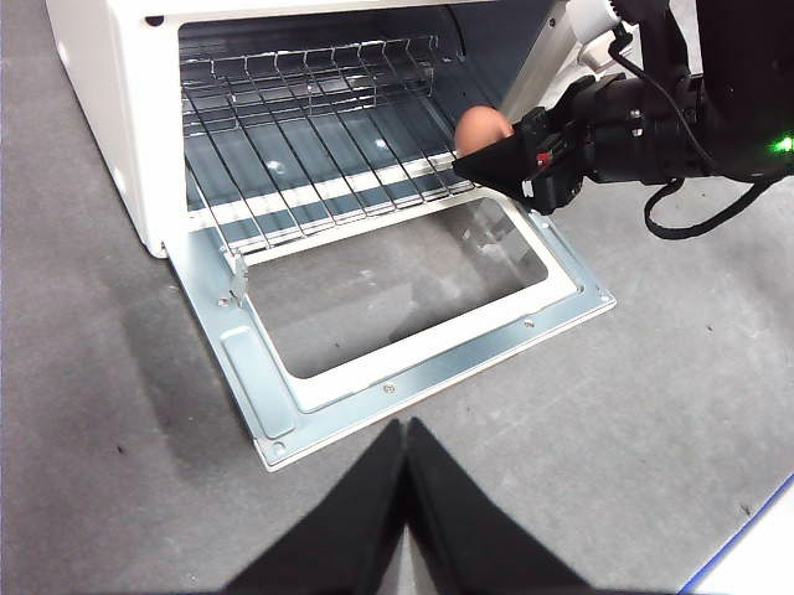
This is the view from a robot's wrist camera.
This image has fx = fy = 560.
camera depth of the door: 37cm
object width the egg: 4cm
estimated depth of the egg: 42cm
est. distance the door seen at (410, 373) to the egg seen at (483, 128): 19cm
